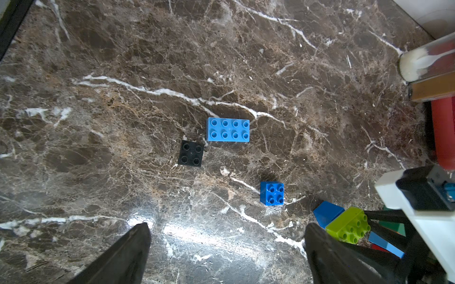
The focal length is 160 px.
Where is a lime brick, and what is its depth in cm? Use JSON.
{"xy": [349, 227], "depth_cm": 23.1}
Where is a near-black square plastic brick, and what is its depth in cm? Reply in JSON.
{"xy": [192, 150], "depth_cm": 21.9}
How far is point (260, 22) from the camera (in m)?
0.274
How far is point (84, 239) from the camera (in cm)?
20.1
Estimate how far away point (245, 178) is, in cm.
26.0
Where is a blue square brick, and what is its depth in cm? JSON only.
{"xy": [327, 211], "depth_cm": 27.4}
